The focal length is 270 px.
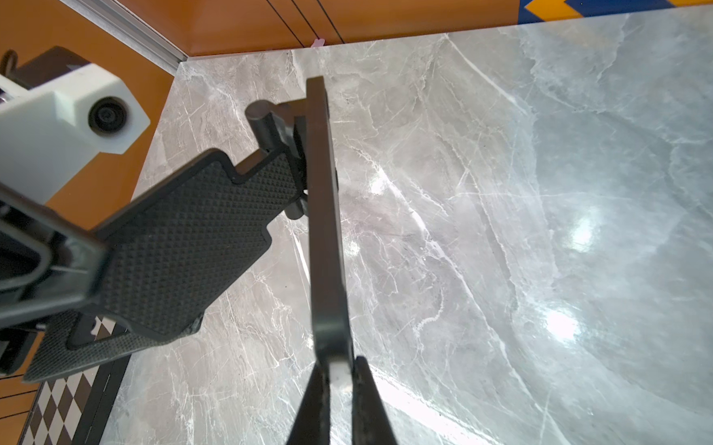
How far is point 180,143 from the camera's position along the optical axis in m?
0.456

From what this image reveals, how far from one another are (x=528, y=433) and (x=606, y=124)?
212 millimetres

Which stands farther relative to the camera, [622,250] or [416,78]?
[416,78]

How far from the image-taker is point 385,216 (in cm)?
26.9

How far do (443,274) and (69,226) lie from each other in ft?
0.752

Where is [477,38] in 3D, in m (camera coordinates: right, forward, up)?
(0.116, 0.265, 0.165)

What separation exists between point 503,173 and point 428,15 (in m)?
0.180

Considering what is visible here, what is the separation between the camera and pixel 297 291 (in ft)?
0.968

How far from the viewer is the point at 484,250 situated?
0.227 metres

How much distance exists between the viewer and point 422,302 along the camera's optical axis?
0.239 metres

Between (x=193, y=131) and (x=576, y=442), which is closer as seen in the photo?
(x=576, y=442)

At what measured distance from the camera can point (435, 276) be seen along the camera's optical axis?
9.40 inches

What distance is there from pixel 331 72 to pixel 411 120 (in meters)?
0.132

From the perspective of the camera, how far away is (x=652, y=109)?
0.200m

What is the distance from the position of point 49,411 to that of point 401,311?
57.1 cm

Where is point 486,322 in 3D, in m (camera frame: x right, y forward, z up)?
(0.099, 0.217, -0.072)

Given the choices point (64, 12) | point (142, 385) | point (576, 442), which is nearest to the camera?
point (576, 442)

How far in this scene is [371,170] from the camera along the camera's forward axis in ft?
0.935

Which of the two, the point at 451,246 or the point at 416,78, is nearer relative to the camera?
the point at 451,246

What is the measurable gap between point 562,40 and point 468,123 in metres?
0.091

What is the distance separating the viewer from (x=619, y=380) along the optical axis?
0.597 ft

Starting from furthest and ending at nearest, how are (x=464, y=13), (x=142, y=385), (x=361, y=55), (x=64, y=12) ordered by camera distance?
1. (x=64, y=12)
2. (x=142, y=385)
3. (x=361, y=55)
4. (x=464, y=13)

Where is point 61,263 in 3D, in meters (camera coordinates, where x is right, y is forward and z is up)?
(-0.080, 0.070, -0.011)
